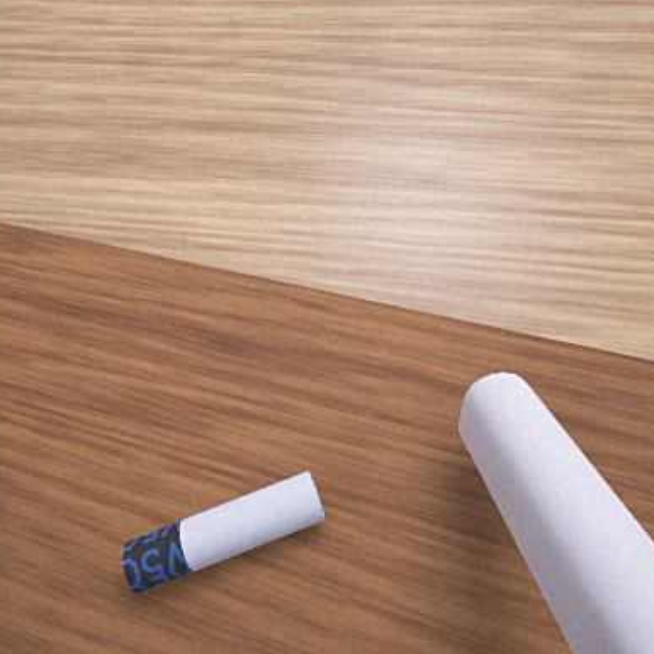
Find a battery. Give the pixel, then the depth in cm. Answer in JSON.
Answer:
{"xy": [221, 532], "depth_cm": 10.1}

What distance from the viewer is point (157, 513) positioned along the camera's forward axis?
11.2 centimetres

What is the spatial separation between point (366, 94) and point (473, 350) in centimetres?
9.4

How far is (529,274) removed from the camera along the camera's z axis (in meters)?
0.134

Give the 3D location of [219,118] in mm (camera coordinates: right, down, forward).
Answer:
(-38, -73, 154)

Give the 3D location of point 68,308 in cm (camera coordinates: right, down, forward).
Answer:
(-7.6, -0.6, 12.9)

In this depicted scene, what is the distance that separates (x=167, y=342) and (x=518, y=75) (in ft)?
0.470

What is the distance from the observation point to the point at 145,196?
0.144 meters

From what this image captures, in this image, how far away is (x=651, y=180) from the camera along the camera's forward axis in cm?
14.3

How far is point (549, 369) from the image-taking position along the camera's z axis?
0.124 meters

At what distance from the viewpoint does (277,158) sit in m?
0.148

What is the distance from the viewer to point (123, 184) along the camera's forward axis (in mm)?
145

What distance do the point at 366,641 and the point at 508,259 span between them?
99 mm

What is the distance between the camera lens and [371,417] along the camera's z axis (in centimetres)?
11.9
